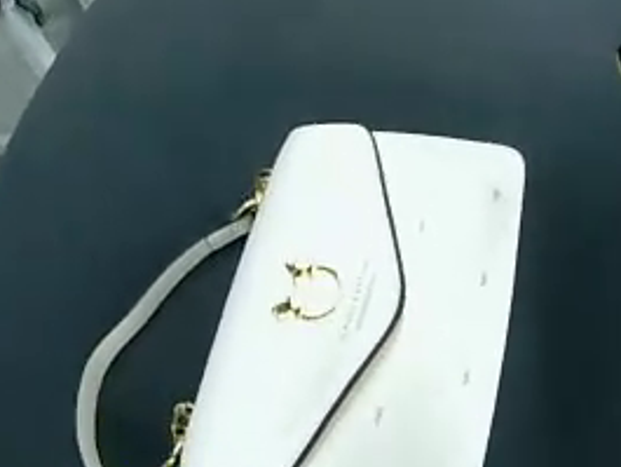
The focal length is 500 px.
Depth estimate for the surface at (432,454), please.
roughly 7.3 in
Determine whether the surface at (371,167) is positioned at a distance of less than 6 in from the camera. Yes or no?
no
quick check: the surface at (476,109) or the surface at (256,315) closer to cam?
the surface at (256,315)
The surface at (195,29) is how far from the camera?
roughly 16.7 in
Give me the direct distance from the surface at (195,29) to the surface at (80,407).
roughly 13.0 in
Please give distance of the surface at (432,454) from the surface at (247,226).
roughly 7.2 in
